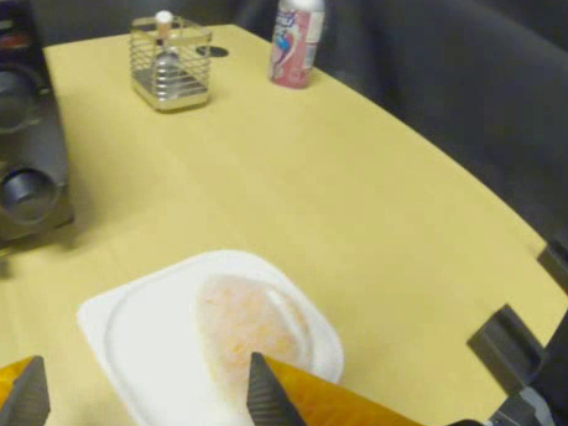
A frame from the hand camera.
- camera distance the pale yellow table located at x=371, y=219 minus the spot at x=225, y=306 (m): 0.127
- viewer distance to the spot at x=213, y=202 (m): 0.344
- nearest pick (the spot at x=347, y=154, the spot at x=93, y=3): spot at x=347, y=154
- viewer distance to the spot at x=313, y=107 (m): 0.537
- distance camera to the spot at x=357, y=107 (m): 0.569
